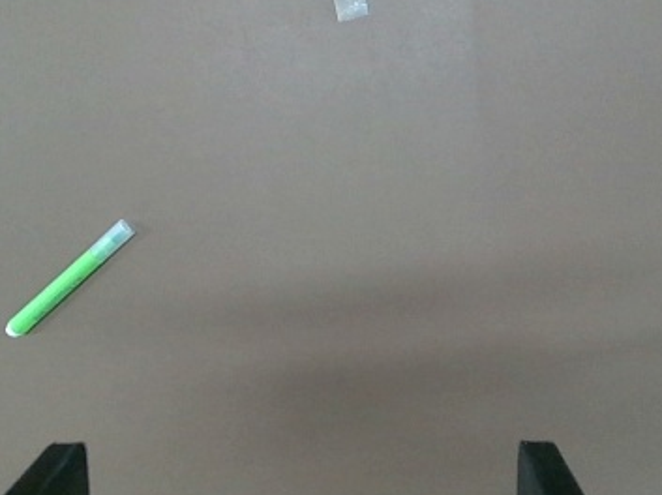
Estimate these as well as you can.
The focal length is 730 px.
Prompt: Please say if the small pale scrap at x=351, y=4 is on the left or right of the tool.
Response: Right.

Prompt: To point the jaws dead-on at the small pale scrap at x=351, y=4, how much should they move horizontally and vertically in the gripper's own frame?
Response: Right by 1.0 cm, up by 16.4 cm.

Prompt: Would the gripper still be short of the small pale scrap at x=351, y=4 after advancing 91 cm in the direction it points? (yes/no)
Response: No.

